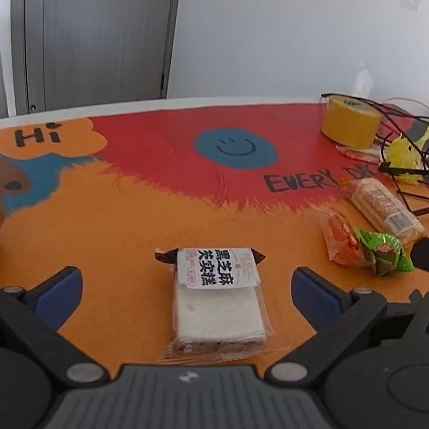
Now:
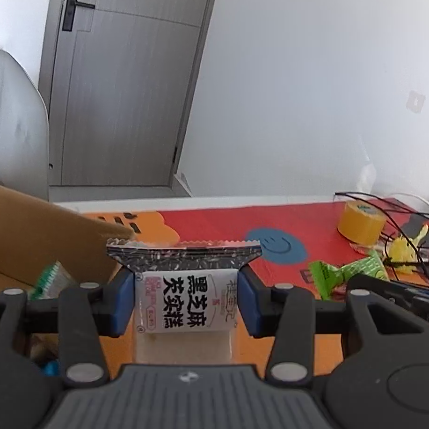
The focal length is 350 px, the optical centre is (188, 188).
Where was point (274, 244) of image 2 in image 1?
[233, 146]
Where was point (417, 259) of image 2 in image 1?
[423, 166]
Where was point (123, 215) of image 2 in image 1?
[45, 126]
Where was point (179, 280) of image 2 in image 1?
moved
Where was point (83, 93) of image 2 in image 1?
[58, 28]
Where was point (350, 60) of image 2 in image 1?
out of view
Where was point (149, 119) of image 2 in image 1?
[132, 48]
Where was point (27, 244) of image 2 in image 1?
out of view
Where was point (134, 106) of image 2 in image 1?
[113, 36]
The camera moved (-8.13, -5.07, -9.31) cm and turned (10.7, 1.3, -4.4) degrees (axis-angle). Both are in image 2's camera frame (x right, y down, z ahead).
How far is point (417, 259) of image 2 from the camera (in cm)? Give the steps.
In image 1: (423, 166)
Lens distortion: too large to triangulate
Estimated depth ≈ 50.7 cm
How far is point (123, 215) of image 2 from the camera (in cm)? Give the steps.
In image 1: (45, 126)
Lens distortion: too large to triangulate
Estimated depth ≈ 47.8 cm
